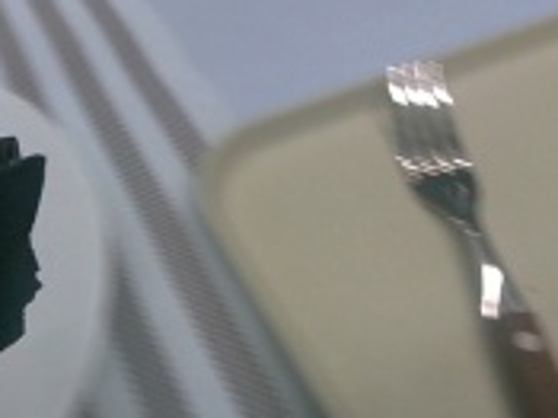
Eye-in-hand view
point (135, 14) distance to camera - 31.7 cm
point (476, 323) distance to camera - 20.8 cm
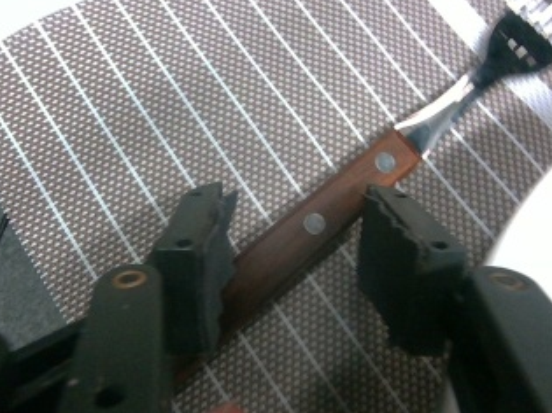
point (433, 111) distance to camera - 12.3 cm
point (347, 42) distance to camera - 12.6 cm
